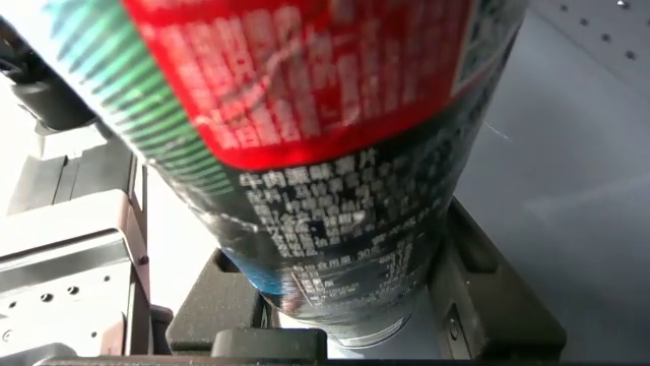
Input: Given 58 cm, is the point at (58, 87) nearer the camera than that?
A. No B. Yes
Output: B
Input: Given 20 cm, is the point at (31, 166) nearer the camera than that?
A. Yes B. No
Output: B
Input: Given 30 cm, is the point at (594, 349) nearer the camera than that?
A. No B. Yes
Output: B
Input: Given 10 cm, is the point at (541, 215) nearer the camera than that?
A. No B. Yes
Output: A
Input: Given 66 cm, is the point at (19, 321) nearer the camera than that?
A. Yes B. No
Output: A
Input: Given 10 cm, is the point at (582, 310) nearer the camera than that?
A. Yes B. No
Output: B
